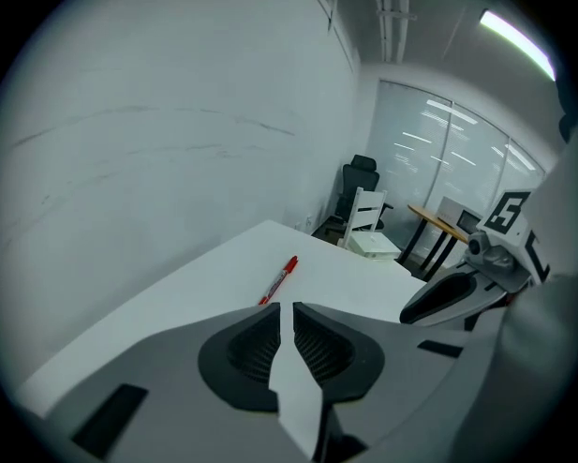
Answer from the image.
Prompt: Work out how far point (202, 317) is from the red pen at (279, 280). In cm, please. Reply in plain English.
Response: The distance separating point (202, 317) and the red pen at (279, 280) is roughly 12.9 cm.

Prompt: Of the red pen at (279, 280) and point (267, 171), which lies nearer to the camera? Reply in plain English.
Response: Out of the red pen at (279, 280) and point (267, 171), closest to the camera is the red pen at (279, 280).

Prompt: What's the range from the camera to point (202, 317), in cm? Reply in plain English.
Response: From the lens, point (202, 317) is about 15.8 cm away.

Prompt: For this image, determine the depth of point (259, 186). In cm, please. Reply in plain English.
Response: Relative to the camera, point (259, 186) sits at a depth of 61.9 cm.

